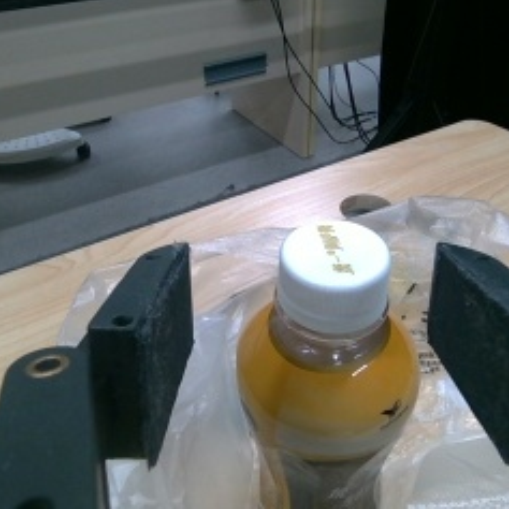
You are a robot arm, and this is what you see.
Seen from the camera, the white cap seen at (336, 260) lies at a depth of 12.1 cm.
Seen from the camera, the bottle seen at (327, 353) lies at a depth of 12.7 cm.
To fit around the white cap seen at (336, 260), the fingers should spread 2.7 cm.
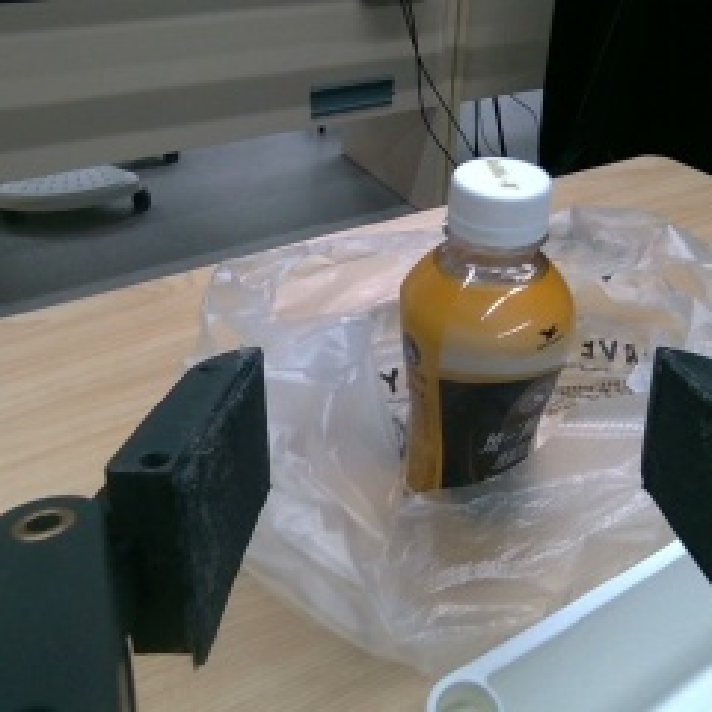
Seen from the camera, the bottle seen at (488, 295) lies at a depth of 19.3 cm.
Seen from the camera, the white cap seen at (499, 185) lies at a depth of 18.3 cm.
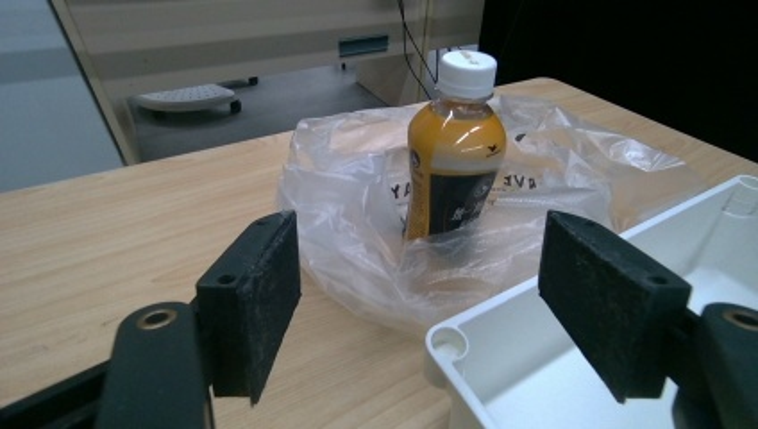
Seen from the camera, the white cap seen at (467, 67) lies at a depth of 19.6 cm.
Seen from the camera, the bottle seen at (456, 131) lies at a depth of 20.9 cm.
